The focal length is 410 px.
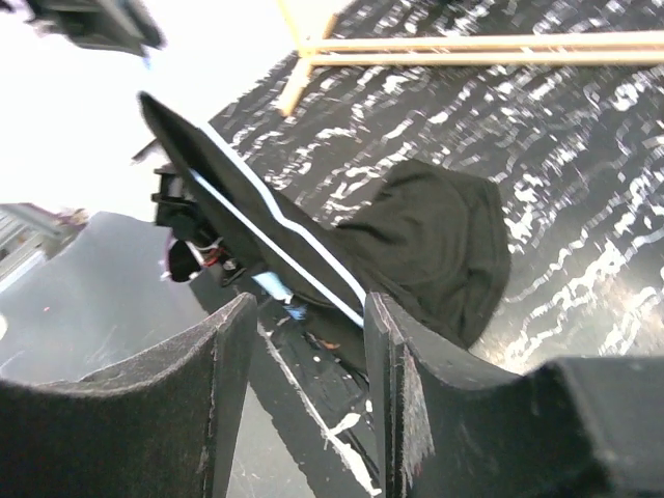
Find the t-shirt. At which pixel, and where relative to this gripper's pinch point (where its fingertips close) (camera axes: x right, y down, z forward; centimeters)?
(436,239), offset (14.1, -3.5, 37.7)

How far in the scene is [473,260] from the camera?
1.649ft

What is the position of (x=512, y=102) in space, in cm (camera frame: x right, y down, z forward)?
(27.2, -22.9, 61.5)

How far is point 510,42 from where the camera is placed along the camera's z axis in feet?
2.02

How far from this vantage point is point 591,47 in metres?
0.57

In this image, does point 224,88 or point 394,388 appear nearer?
point 394,388

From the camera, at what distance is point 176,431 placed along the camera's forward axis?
0.233 feet

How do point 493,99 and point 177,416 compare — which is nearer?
point 177,416

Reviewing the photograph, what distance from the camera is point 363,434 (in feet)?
1.59

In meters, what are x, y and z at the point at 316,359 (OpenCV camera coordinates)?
(-0.021, 0.142, 0.543)

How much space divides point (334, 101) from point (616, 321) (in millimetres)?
553

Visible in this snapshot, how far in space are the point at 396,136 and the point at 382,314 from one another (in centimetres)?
58.5

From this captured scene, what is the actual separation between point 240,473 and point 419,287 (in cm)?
32.5

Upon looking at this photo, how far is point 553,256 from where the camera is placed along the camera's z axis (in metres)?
0.50

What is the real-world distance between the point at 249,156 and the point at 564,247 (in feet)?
1.75

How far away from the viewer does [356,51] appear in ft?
2.45

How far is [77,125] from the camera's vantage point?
2.450ft

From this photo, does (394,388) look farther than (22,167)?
No
